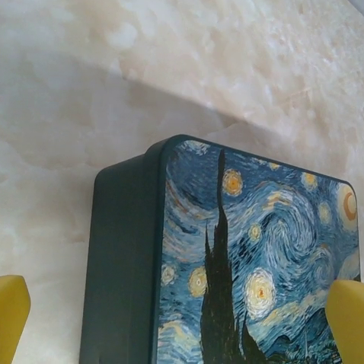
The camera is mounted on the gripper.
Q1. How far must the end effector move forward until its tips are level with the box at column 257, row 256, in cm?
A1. Still 4.6 centimeters.

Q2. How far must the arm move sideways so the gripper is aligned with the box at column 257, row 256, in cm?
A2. Best guess: 3.9 centimeters right.

